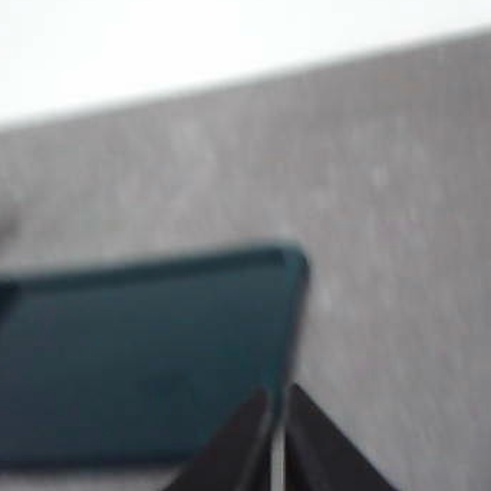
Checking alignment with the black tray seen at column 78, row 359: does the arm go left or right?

left

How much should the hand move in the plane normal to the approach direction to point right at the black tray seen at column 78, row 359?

left by 11.2 centimeters and down by 11.9 centimeters

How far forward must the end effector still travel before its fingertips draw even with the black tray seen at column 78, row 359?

21.8 centimeters

